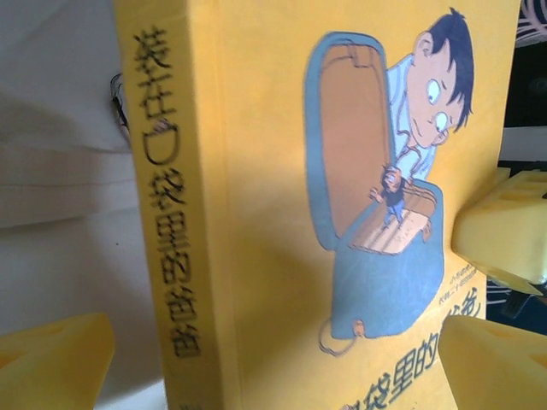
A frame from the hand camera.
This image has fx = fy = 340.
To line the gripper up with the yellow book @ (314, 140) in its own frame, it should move 0.9 centimetres right and 5.0 centimetres up.
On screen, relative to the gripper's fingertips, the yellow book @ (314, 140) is higher.
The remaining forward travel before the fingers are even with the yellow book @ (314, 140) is 1.2 centimetres.
